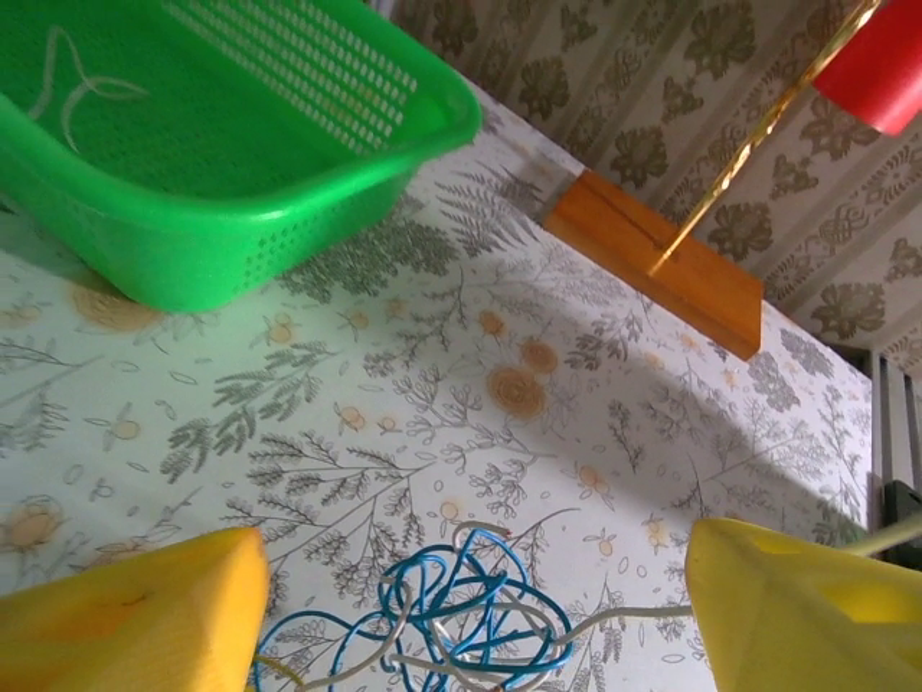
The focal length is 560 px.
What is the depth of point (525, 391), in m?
0.349
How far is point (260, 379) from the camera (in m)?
0.279
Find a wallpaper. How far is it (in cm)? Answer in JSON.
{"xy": [651, 90], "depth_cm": 60.4}
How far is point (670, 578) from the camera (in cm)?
30.1
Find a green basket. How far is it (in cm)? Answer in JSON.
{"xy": [203, 143], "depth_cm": 37.0}
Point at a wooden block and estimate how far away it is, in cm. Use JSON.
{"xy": [597, 216], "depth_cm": 50.4}
